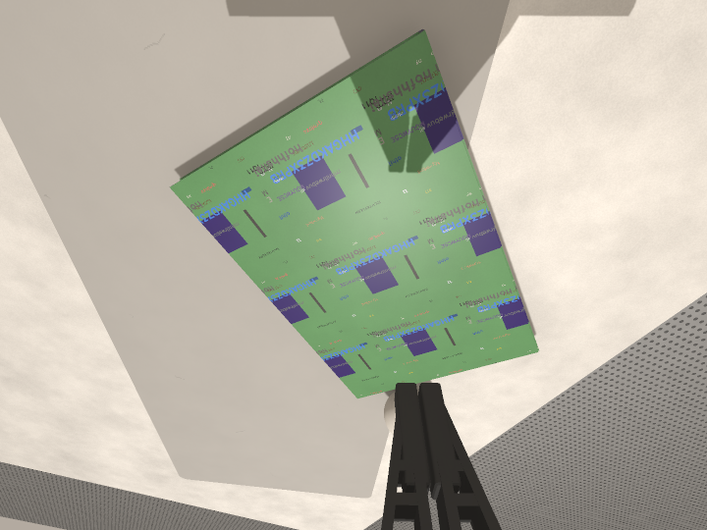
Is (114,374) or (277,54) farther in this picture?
(114,374)

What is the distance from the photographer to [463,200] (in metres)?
0.19

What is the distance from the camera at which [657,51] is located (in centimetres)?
15.3

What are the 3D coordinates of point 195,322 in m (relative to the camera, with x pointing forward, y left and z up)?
(0.275, 0.126, -0.046)

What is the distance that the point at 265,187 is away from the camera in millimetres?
189

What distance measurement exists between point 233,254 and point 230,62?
106mm

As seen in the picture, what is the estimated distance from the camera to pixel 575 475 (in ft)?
6.40

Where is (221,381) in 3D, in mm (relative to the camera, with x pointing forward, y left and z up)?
(321, 123, -108)

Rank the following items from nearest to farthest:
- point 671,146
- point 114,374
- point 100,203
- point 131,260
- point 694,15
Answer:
point 694,15
point 671,146
point 100,203
point 131,260
point 114,374

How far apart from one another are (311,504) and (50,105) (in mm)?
529

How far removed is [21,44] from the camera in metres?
0.17

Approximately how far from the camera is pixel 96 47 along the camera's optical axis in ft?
0.54

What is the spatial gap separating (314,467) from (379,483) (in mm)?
86

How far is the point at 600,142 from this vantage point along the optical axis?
17.7 cm

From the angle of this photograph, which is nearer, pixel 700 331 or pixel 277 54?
pixel 277 54

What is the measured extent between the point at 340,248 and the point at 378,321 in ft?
0.21

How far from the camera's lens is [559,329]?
0.838ft
